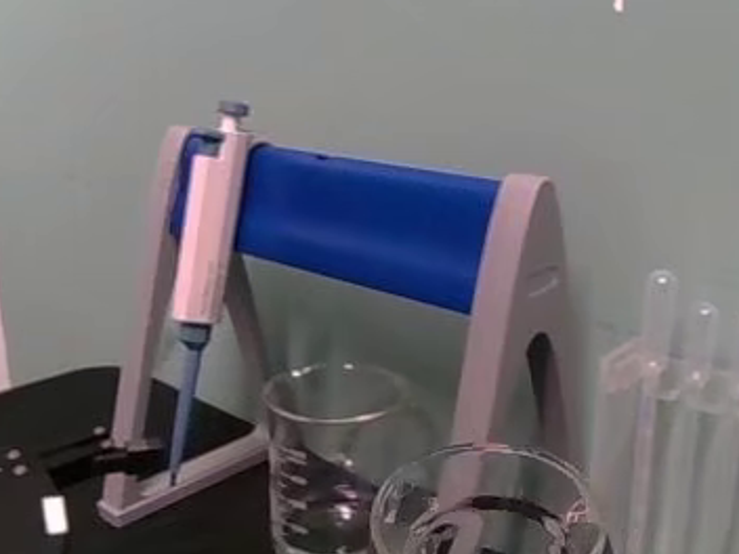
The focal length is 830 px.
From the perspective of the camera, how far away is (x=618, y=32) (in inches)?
17.32

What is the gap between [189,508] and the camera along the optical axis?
61.5 cm

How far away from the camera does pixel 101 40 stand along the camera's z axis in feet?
2.59

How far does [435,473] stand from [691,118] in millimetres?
324

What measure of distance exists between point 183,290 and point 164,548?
0.596 ft

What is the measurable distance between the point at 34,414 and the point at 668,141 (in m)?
0.59

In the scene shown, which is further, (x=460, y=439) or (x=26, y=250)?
(x=26, y=250)

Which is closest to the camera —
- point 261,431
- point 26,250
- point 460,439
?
point 460,439

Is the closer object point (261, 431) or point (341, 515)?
point (341, 515)

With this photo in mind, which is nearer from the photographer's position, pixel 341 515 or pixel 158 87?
pixel 341 515

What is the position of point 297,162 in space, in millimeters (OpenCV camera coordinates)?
(-42, -68, 504)

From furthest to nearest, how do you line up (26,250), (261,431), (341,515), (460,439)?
1. (26,250)
2. (261,431)
3. (341,515)
4. (460,439)

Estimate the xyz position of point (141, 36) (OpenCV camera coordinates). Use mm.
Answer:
(-196, -209, 745)

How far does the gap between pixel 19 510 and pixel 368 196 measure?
0.756ft

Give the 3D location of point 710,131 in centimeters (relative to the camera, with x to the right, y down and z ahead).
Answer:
(17.7, -7.6, 41.5)

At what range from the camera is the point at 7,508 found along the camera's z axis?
0.37 metres

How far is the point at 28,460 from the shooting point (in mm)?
399

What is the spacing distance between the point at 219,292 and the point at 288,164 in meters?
0.09

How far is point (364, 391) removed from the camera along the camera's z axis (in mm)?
574

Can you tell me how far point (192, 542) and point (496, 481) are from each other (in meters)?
0.46

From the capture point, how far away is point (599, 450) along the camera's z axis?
421mm

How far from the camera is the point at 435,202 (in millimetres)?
433

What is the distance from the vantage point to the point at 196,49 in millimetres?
695
